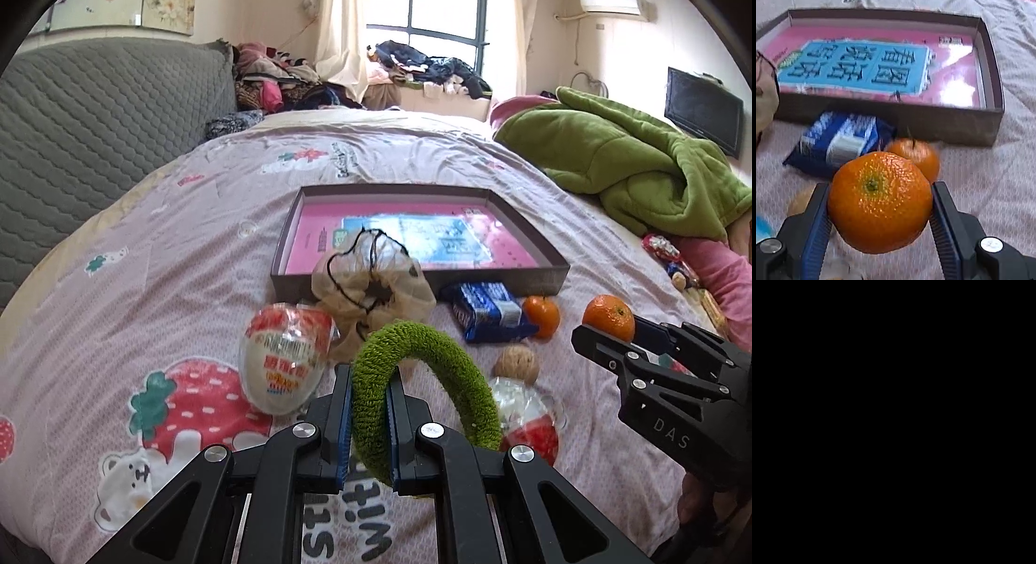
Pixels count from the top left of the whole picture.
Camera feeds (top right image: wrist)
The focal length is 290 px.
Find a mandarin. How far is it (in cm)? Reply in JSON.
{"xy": [881, 201], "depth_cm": 9.5}
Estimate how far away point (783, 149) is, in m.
0.221
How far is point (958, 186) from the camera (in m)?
0.191
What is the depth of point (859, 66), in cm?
32.3
